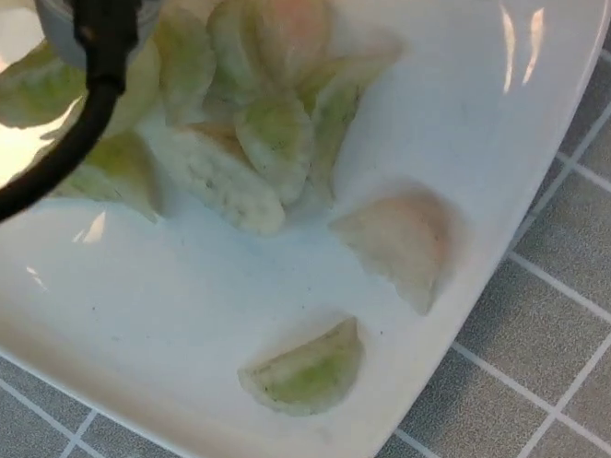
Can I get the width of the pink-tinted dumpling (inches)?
1.5

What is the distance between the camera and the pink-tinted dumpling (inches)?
12.0

